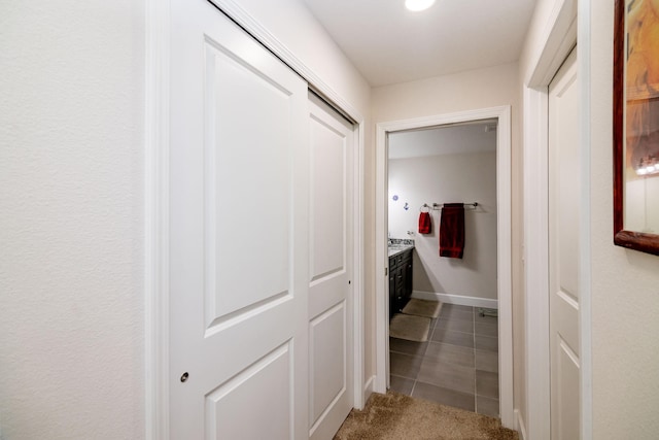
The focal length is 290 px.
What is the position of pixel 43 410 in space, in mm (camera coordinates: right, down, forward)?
(-546, 364, 547)

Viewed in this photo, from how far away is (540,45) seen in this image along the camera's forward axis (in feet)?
4.09

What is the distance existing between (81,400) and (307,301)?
960 mm

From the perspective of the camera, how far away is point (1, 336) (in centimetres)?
50

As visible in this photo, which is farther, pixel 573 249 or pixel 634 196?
pixel 573 249

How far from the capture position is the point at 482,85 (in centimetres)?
196

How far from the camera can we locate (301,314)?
141 centimetres

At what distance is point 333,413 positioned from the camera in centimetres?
176

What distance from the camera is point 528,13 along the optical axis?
1.44m

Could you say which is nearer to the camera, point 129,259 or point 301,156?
point 129,259

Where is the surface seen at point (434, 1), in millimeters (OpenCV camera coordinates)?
(497, -1038, 1362)

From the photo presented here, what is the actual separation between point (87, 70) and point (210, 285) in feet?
2.06

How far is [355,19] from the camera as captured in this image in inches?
59.1

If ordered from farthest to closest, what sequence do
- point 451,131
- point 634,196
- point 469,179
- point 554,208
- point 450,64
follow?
point 469,179, point 451,131, point 450,64, point 554,208, point 634,196

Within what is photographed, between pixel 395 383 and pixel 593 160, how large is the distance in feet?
7.29

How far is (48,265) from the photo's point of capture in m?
0.56

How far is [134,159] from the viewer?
2.29 ft

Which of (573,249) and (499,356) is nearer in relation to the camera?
(573,249)

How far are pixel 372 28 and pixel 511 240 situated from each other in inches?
60.9

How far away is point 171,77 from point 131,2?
0.17m

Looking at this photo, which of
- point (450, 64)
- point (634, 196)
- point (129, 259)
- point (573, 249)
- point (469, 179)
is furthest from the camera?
point (469, 179)

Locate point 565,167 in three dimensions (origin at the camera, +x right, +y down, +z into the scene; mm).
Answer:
(1024, -228, 1241)

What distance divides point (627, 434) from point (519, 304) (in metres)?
1.34
